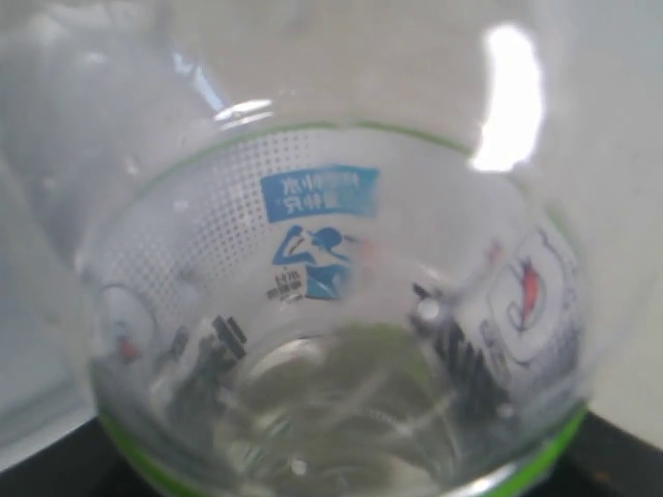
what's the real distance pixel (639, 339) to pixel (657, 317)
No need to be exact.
about 2cm
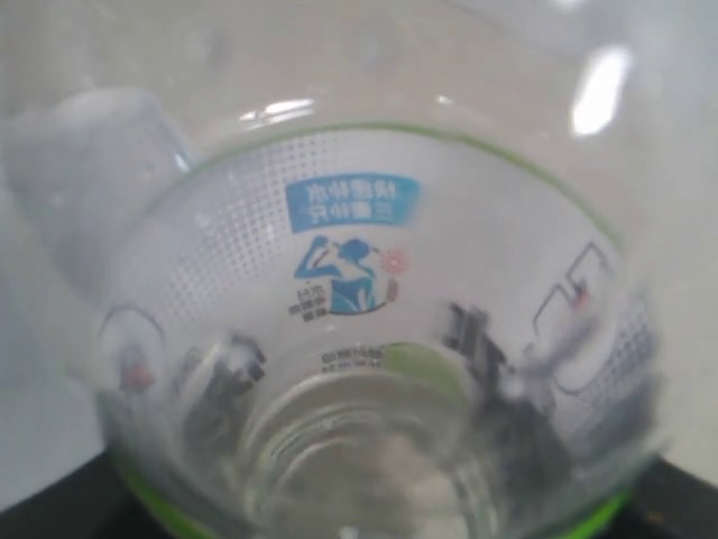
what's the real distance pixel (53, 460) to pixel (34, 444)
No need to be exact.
about 1cm
